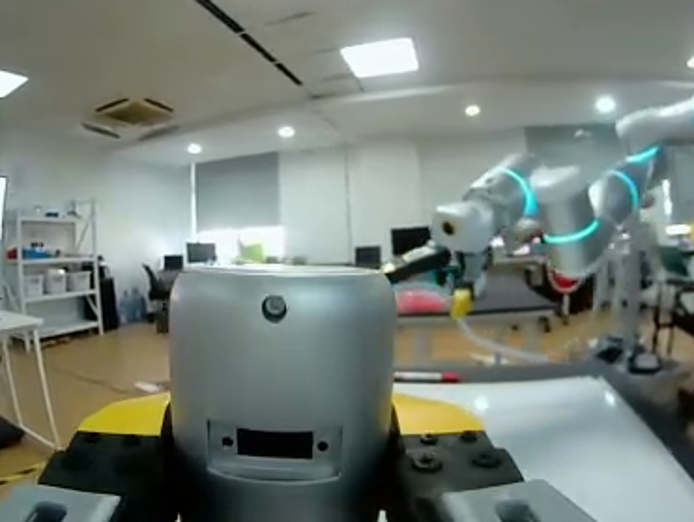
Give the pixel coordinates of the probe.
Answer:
[283,457]

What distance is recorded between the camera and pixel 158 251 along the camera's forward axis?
5332 mm

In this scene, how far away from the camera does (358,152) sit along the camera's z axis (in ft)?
16.324

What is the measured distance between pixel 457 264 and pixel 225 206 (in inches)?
204.37

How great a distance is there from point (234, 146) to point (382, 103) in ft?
7.040

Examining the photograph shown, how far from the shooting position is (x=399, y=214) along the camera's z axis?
4861 millimetres

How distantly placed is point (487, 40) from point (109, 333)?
5.140 meters

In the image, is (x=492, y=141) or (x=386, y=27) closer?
(x=386, y=27)

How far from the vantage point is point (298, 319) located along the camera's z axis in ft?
0.245

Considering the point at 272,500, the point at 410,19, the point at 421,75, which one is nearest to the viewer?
the point at 272,500

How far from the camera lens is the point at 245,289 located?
0.075 meters

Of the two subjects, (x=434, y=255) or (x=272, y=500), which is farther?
(x=434, y=255)

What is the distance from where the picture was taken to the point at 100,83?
9.234 feet

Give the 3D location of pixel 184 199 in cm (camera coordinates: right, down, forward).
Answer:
(-251.1, -94.3, 572.7)

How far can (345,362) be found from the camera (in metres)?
0.076

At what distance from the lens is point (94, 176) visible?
4337 mm

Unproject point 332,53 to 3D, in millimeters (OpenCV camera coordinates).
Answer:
(-83, -1746, 3026)

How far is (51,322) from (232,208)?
114.47 inches
